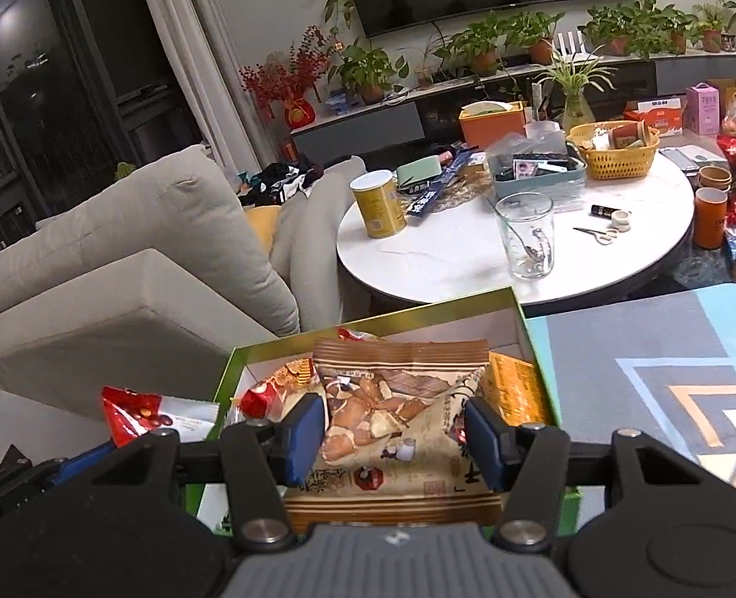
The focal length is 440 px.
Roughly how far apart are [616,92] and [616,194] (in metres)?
1.657

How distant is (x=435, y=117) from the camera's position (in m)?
2.109

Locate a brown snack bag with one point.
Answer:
(399, 409)

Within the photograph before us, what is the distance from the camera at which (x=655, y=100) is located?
1.712 metres

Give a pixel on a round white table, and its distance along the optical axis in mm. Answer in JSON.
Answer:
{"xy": [449, 261], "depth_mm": 729}

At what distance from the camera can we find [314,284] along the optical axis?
0.775 meters

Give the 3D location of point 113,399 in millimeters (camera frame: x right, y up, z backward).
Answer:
(-124, -48, -184)

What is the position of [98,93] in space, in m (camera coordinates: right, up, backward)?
(-1.120, 0.835, -1.415)

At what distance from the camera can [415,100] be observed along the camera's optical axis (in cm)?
203.6

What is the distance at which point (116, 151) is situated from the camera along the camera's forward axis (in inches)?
61.49

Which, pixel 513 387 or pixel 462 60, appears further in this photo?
pixel 462 60

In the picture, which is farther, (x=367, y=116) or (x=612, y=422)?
(x=367, y=116)

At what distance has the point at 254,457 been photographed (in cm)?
8.1

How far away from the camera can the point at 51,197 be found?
47.73 inches

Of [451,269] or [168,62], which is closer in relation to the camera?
[451,269]

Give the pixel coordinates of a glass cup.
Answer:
[526,237]

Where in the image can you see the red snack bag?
[153,417]

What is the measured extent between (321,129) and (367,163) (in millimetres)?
307

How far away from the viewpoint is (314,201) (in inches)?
36.07

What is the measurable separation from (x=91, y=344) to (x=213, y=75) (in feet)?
6.357

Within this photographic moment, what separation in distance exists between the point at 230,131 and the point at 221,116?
3.85 inches

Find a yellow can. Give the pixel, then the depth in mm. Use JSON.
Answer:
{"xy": [378, 204], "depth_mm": 832}
